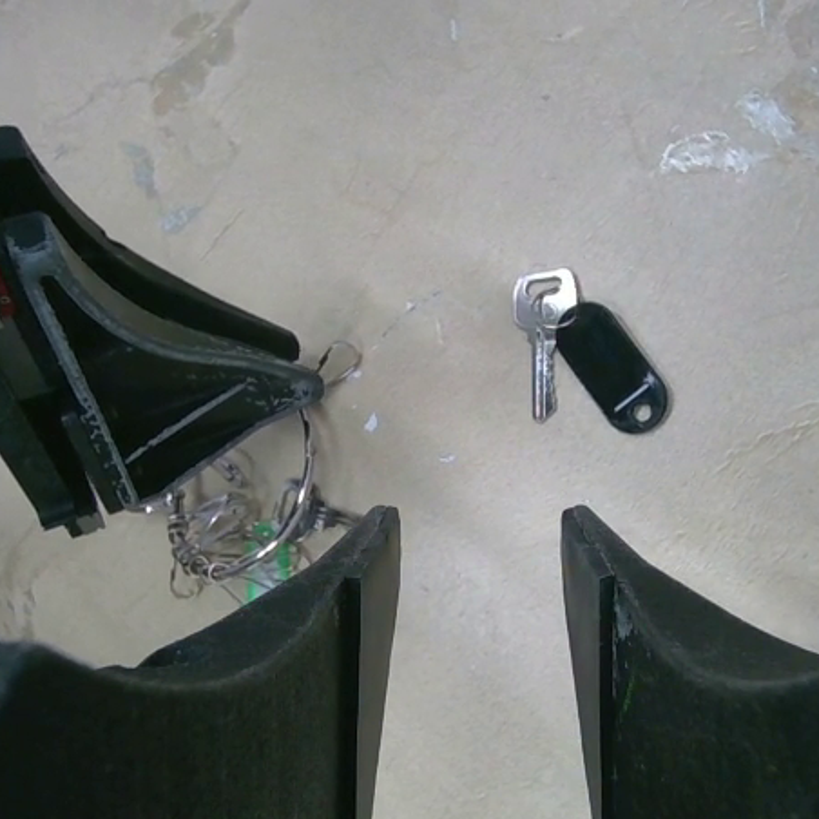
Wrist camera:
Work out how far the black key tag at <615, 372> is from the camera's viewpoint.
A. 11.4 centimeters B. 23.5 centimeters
B. 23.5 centimeters
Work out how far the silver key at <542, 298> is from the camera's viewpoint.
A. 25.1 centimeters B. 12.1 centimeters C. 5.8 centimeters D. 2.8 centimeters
A. 25.1 centimeters
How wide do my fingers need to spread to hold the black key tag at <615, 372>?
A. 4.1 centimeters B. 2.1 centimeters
B. 2.1 centimeters
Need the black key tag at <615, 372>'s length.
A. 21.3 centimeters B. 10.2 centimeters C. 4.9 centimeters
C. 4.9 centimeters
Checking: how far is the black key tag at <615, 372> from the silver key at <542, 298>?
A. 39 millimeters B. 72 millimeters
A. 39 millimeters
